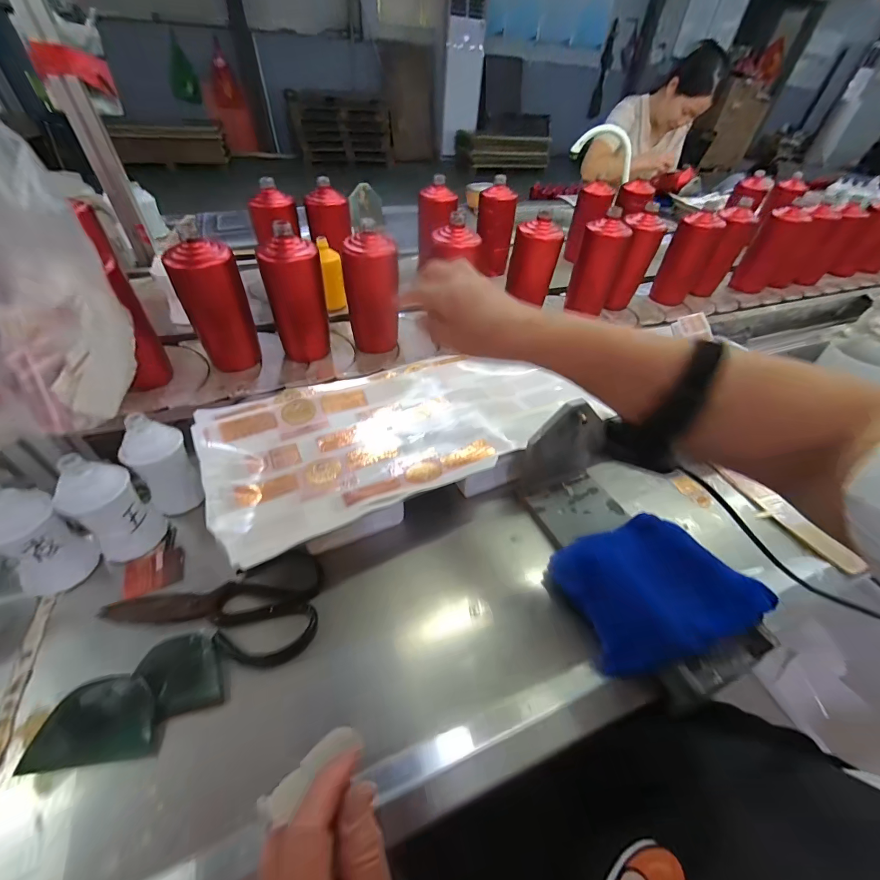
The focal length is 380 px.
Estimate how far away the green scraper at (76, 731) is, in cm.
29.1
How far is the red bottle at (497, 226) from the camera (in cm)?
85.9
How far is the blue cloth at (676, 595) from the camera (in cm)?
36.1
